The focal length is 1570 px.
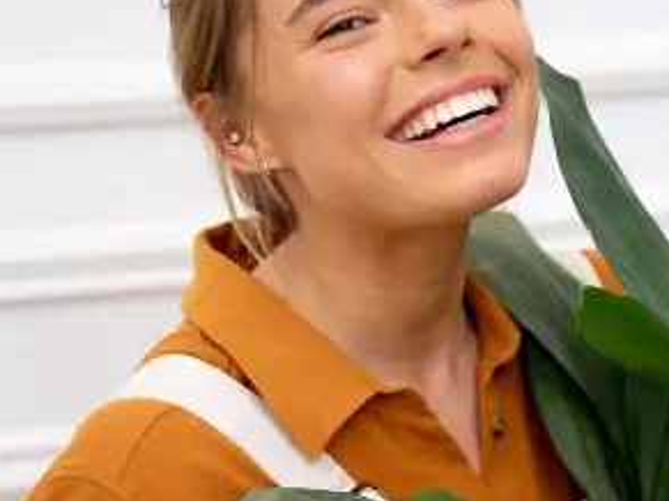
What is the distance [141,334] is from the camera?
4.44 ft

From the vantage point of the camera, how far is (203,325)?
2.93 ft

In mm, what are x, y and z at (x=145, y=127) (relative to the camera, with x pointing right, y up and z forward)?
(-153, 100, 1329)

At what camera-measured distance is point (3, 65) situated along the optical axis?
1.31 m

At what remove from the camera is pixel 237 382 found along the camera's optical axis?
33.9 inches

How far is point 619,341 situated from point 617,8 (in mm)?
836

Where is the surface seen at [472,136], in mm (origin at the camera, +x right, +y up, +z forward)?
(70, 58, 799)

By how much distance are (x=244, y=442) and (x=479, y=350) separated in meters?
0.19

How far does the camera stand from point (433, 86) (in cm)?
80

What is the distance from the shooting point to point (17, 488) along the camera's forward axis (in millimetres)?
1333

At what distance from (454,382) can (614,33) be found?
530 mm

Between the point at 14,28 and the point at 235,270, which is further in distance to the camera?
the point at 14,28

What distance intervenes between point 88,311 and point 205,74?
47cm

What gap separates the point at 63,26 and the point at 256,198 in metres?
0.38

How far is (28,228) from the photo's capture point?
52.4 inches

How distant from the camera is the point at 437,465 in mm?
883

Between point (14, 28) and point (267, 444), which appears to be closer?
point (267, 444)

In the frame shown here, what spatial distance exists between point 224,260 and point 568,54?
53cm

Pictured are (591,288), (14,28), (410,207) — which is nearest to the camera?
(591,288)

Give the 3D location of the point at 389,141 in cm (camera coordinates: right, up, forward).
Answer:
(3, 6, 81)

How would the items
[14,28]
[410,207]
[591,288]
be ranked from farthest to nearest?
[14,28] > [410,207] > [591,288]

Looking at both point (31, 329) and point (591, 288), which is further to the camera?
point (31, 329)

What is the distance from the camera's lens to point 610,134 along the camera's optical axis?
1.37m
